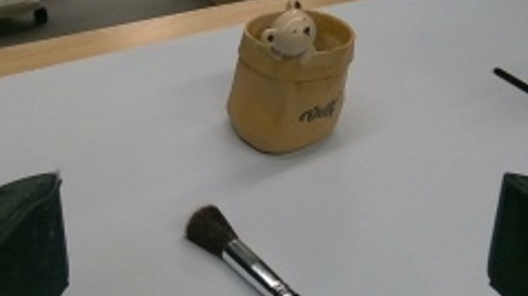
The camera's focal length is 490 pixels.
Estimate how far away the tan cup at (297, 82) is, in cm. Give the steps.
Real span ≈ 7.3 cm
Edges: (237, 70), (341, 92)
Apparent span = √((341 − 237)² + (92 − 70)²) = 106 px
Distance from the camera = focal length × real span / apparent span = 490 × 7.3 / 106 = 33.7 cm
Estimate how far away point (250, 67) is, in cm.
31.8
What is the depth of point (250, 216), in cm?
29.9
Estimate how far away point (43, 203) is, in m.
0.09
